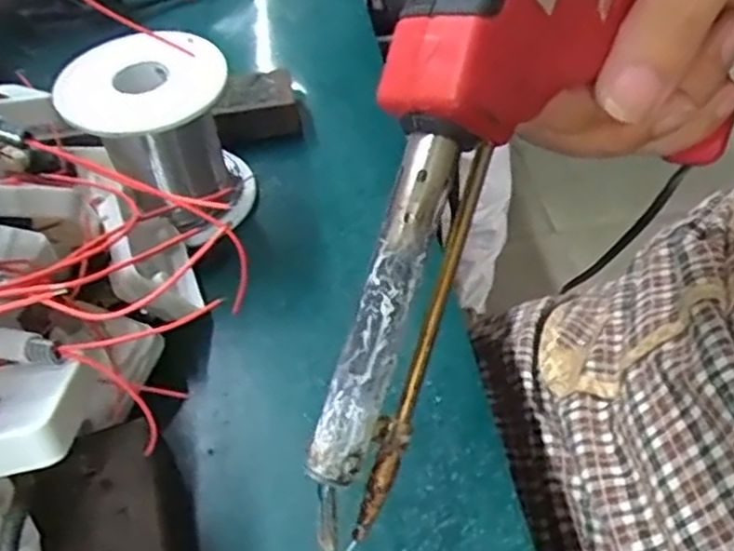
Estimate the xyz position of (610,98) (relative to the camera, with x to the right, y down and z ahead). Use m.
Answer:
(0.064, -0.046, 0.189)

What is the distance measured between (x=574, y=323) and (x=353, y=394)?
0.259 m

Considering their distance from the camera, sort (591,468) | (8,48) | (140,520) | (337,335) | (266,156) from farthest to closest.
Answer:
(8,48) → (266,156) → (591,468) → (337,335) → (140,520)

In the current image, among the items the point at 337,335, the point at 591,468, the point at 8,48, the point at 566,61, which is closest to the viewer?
the point at 566,61

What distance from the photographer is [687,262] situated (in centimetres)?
30.7

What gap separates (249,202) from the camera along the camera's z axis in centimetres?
32.2

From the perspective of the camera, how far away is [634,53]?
186 mm

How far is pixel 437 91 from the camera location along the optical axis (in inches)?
6.18

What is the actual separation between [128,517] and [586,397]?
0.210 metres

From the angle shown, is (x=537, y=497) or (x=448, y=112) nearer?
(x=448, y=112)

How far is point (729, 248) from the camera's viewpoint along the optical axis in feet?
0.993

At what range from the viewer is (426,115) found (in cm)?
16.1

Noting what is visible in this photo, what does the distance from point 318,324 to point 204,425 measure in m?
0.059

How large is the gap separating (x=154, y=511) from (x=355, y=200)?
0.161m

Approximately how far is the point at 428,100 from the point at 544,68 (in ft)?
0.120

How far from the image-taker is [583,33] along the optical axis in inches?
7.17

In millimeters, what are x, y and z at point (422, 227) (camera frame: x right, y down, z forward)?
(13, -11, 166)

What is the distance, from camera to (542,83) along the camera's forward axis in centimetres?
17.7

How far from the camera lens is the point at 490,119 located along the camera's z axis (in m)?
0.162

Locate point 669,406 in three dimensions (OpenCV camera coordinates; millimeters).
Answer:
(117, 51, 280)

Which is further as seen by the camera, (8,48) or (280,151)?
(8,48)

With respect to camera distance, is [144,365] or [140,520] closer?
[140,520]

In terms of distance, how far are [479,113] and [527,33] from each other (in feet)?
0.078
